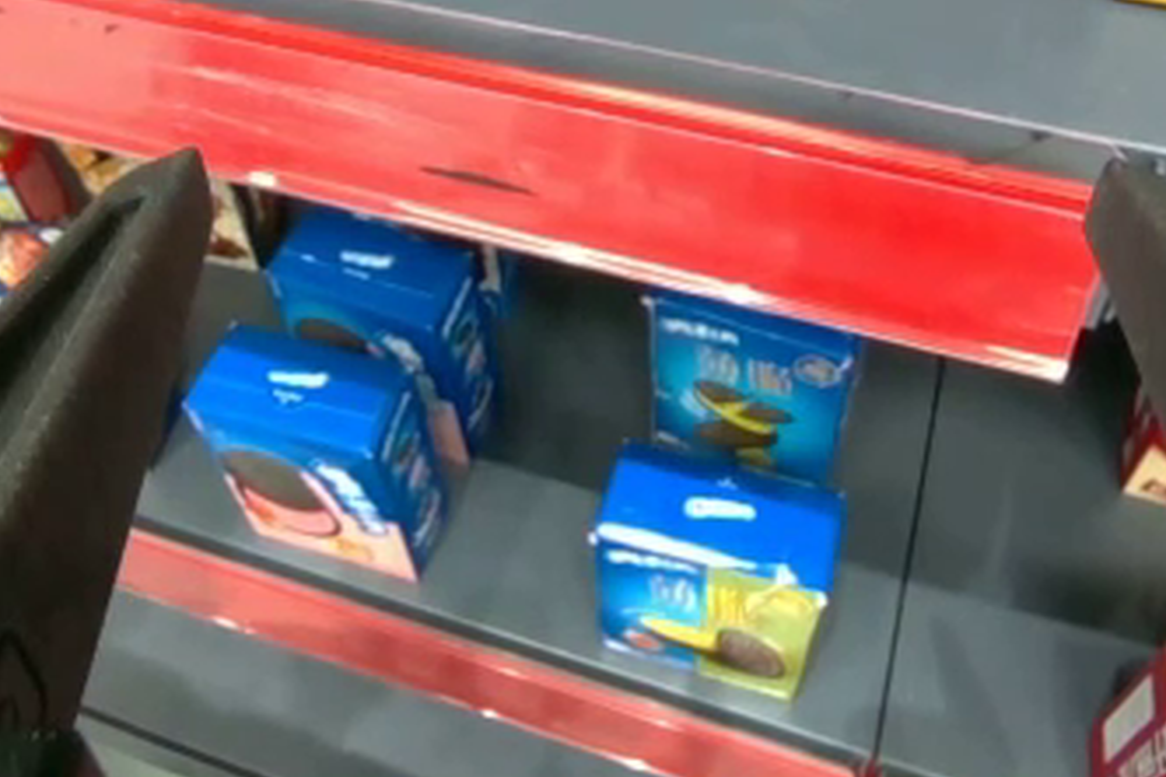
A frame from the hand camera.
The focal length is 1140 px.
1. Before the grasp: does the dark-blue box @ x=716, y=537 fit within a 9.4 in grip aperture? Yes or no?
Yes
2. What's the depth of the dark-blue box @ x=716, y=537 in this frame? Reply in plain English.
The dark-blue box @ x=716, y=537 has a depth from the camera of 19.5 in.
